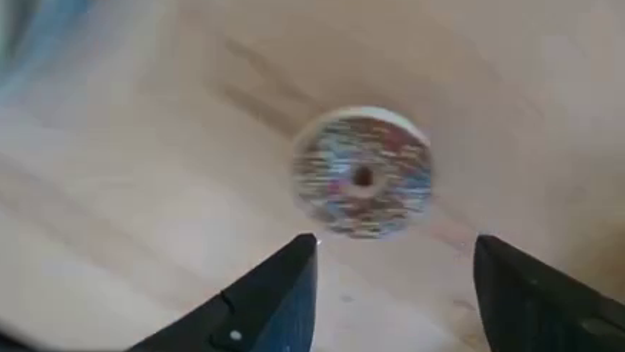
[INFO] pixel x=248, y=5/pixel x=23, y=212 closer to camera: Pixel x=248, y=5
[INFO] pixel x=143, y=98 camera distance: 17.7 cm
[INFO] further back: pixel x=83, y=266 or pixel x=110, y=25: Pixel x=83, y=266
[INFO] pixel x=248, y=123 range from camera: 17.6 cm
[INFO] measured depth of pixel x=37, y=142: 19.2 cm
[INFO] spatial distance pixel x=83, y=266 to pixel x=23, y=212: 3.4 cm
